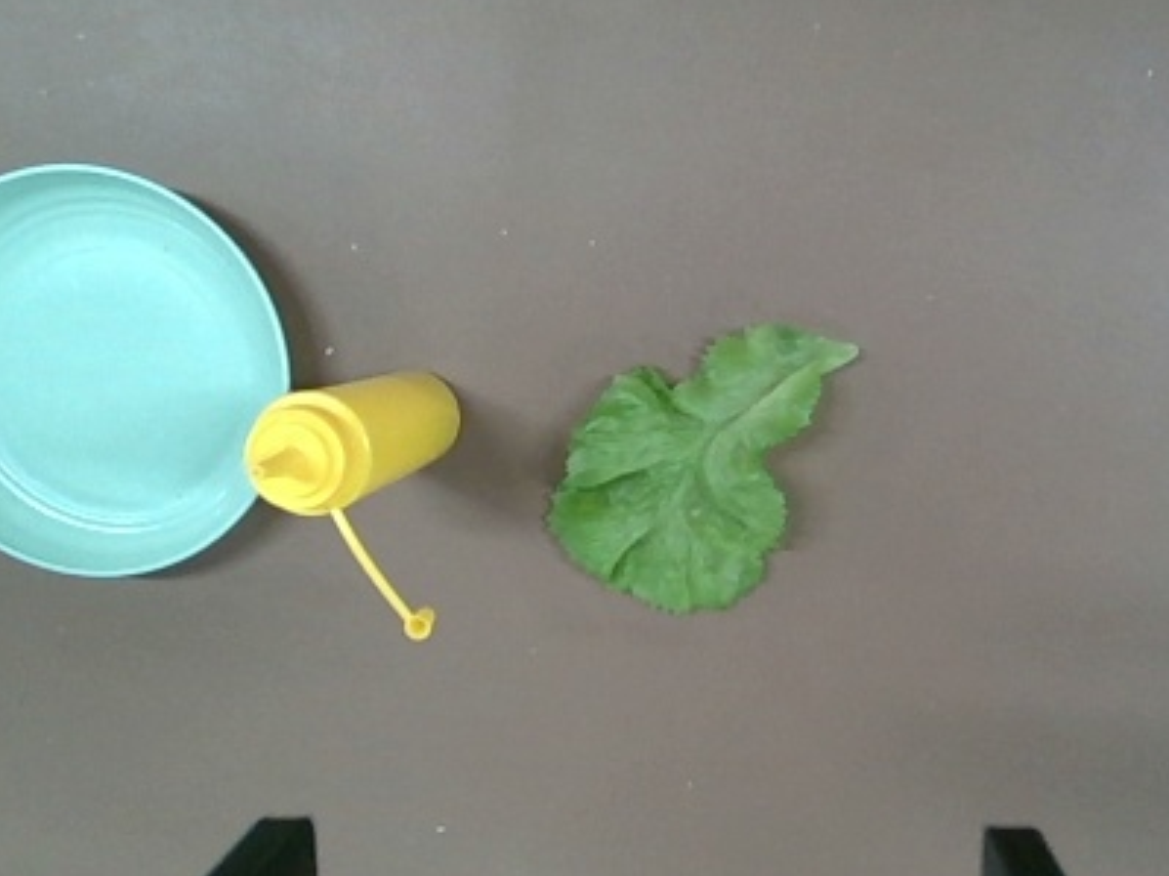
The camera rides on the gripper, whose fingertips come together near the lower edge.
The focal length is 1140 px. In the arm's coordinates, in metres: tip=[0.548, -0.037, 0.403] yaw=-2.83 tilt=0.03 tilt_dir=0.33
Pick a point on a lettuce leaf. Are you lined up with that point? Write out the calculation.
Lettuce leaf: pixel (684, 473)
Spot straight below the gripper: (724, 468)
Gap right in the image ≈ -0.020 m
Gap up in the image ≈ -0.002 m
Image right, in the arm's axes = (cos(yaw), sin(yaw)) = (cos(-2.83), sin(-2.83)) = (-0.952, -0.307)
Image up, in the arm's axes = (-sin(yaw), cos(yaw)) = (0.307, -0.952)
Move = gap right · image right + gap up · image up = -0.020 · (-0.952, -0.307) + (-0.002) · (0.307, -0.952) = (0.018, 0.008) m
Target = tip + move = (0.548, -0.037) + (0.018, 0.008) = (0.566, -0.029) m
Length of the move = √(0.018² + 0.008²) = 0.01970 m
Lined up (within 0.02 m)? 0.01970 < 0.02, so yes
